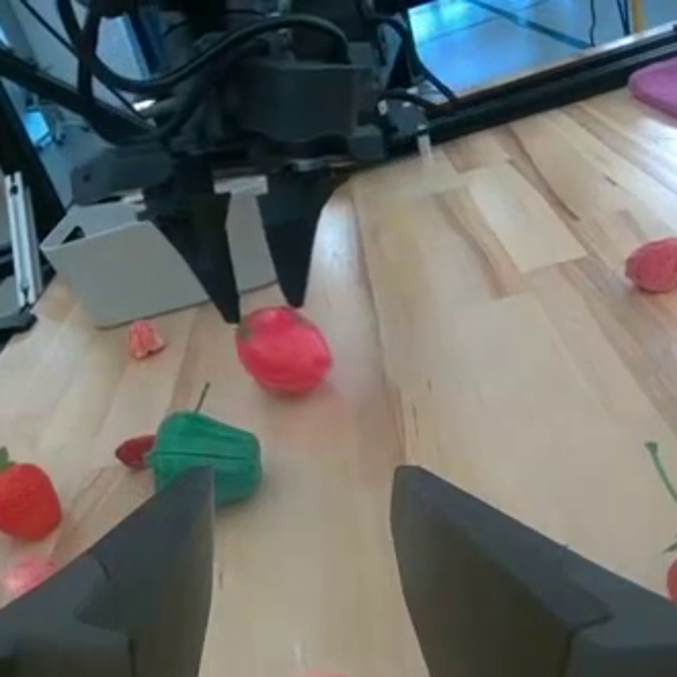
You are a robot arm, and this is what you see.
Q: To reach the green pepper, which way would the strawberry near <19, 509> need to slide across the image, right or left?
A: Right.
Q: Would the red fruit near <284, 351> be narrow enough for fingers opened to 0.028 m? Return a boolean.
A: False
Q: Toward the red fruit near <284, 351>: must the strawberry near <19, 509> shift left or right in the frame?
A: Right.
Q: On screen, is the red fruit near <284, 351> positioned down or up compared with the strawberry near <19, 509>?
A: Up.
